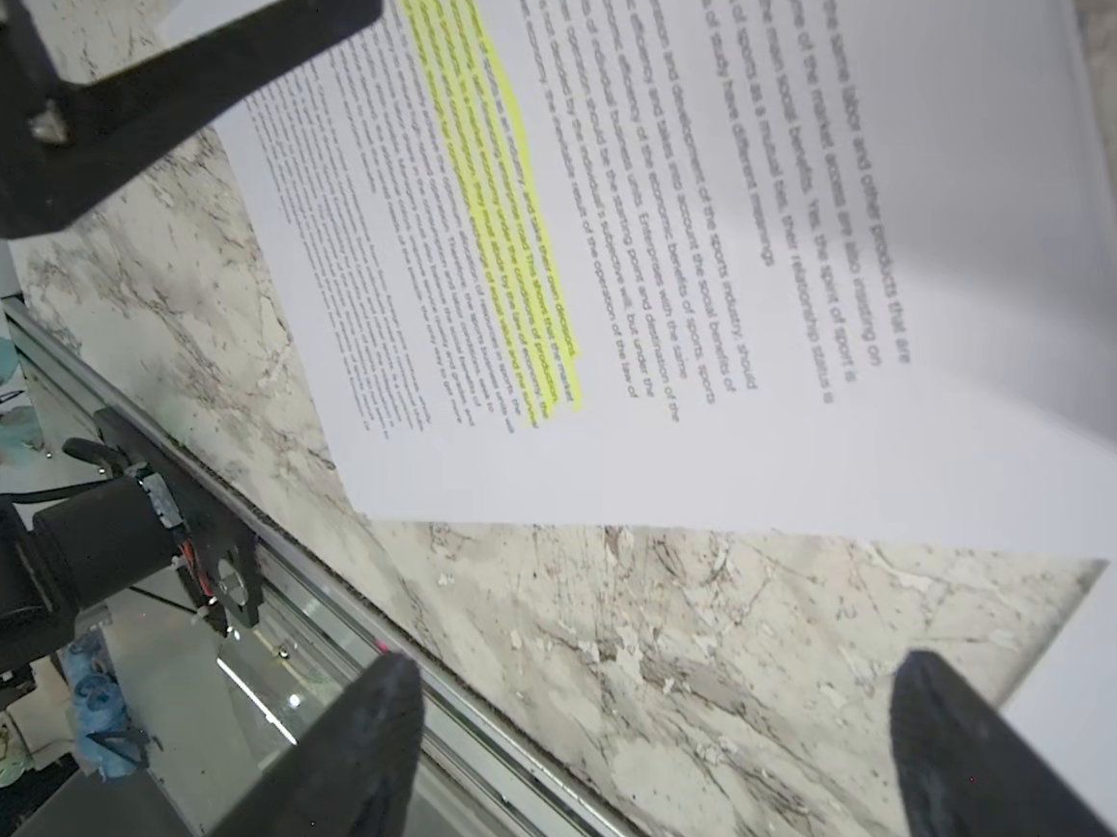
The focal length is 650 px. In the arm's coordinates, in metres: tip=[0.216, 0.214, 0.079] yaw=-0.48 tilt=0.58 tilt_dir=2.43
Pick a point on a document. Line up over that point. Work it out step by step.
Document: pixel (680, 209)
Going straight down, the gripper lands at: (818, 453)
Gap right in the image ~ -0.039 m
Gap up in the image ~ 0.051 m
Image right, in the arm's axes = (cos(yaw), sin(yaw)) = (cos(-0.48), sin(-0.48)) = (0.887, -0.462)
Image up, in the arm's axes = (-sin(yaw), cos(yaw)) = (0.462, 0.887)
Move = gap right * image right + gap up * image up = -0.039 * (0.887, -0.462) + 0.051 * (0.462, 0.887) = (-0.011, 0.063) m
Goal = tip + move = (0.216, 0.214) + (-0.011, 0.063) = (0.205, 0.277) m
Distance to move = sqrt((-0.011)**2 + 0.063**2) = 0.064 m
Lined up before moving (within 0.02 m)? 0.064 >= 0.02, so no
